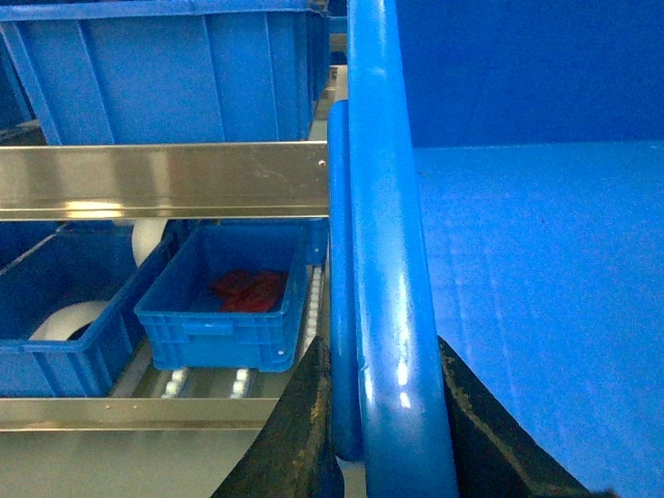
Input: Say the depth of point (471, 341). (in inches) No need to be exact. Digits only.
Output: 9
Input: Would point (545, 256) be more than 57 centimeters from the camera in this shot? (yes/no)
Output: No.
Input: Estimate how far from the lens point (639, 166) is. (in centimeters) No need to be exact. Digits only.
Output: 29
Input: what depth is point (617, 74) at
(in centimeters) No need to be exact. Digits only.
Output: 25
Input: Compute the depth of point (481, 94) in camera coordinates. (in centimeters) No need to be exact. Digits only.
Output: 27
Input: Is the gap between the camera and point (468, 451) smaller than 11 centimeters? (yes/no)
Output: Yes.
